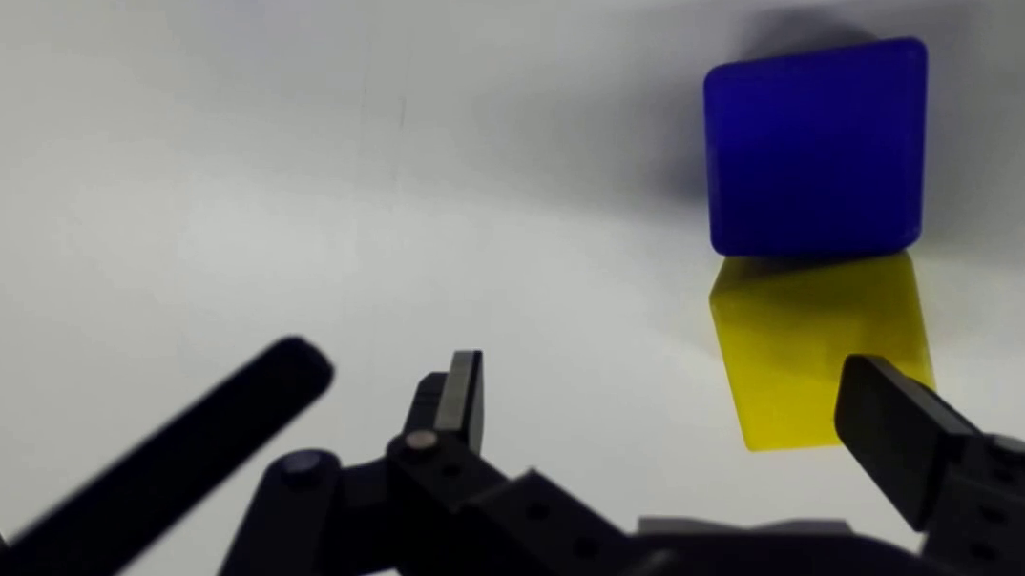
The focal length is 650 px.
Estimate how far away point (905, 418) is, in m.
0.132
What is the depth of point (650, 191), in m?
0.227
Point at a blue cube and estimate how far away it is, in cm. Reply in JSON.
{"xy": [813, 113], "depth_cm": 15.4}
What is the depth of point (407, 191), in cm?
26.3
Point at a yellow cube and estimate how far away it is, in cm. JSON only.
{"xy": [805, 314], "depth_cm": 16.9}
